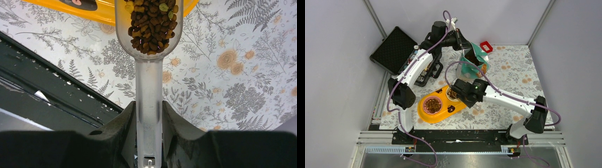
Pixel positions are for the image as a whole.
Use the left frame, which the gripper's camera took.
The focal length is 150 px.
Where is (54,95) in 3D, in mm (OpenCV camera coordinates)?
(-184, 19, 289)

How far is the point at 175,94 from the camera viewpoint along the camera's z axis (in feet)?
1.144

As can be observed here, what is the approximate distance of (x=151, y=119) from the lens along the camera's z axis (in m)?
0.134

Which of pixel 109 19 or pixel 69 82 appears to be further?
pixel 69 82

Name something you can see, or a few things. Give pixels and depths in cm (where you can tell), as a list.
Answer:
- pet food (150, 24): 11.1 cm
- clear scoop (149, 80)
- orange feeder (105, 15): 22.6 cm

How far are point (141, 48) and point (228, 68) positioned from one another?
291mm

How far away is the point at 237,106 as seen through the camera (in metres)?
0.412

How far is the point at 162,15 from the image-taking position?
0.110m

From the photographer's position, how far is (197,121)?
409 millimetres

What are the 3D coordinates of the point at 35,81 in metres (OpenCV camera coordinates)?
(-0.206, -0.008, 0.269)

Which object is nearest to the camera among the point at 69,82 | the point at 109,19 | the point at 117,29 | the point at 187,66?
the point at 117,29

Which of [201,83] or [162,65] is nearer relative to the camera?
[162,65]

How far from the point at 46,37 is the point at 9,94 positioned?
13.0 cm

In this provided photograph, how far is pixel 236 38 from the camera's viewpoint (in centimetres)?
30.7

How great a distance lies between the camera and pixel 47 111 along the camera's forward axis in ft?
0.988

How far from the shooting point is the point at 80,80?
0.286m

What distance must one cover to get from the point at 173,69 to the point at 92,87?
0.166 m

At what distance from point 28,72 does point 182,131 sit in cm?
29.5
